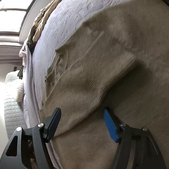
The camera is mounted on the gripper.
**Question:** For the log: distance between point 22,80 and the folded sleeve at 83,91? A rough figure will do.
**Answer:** approx 54 inches

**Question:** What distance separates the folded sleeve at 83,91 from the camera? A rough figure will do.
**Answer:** 5 inches, roughly.

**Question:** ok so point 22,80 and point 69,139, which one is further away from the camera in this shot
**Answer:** Point 22,80, by depth.

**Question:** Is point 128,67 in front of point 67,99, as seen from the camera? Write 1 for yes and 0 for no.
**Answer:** 1

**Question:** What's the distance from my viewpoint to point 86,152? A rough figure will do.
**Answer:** Depth: 5 inches.

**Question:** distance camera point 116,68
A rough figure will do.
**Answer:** The camera is 4 inches from point 116,68.

